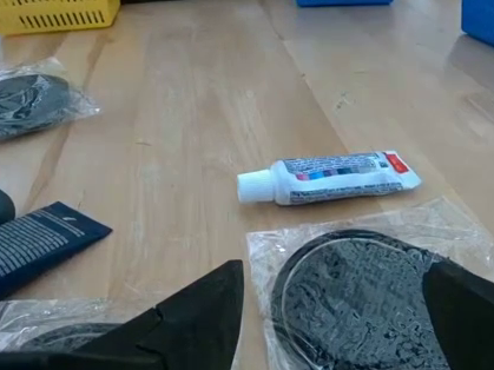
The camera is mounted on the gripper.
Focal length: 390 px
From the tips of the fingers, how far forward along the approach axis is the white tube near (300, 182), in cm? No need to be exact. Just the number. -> 10
